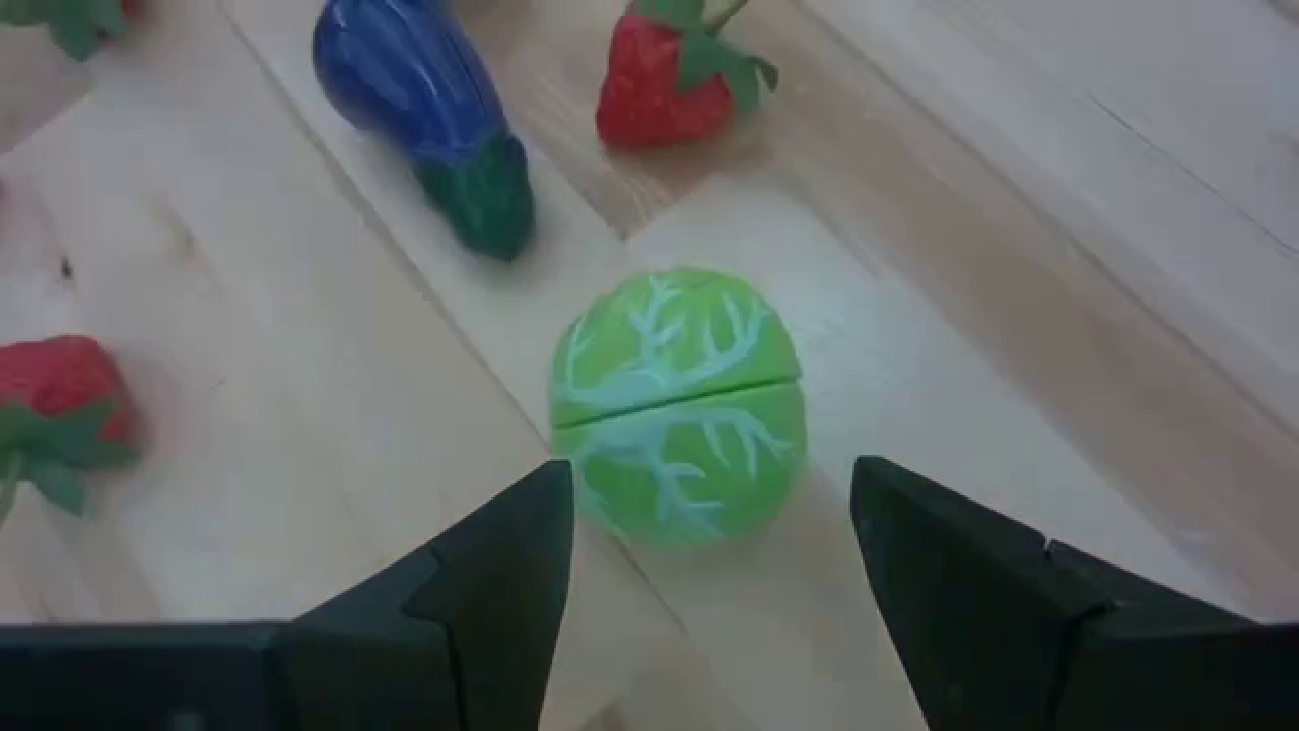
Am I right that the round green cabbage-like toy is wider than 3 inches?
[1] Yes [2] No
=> 2
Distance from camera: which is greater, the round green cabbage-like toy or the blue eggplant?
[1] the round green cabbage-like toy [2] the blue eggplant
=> 2
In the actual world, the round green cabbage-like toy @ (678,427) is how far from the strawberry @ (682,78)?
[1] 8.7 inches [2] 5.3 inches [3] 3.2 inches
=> 3
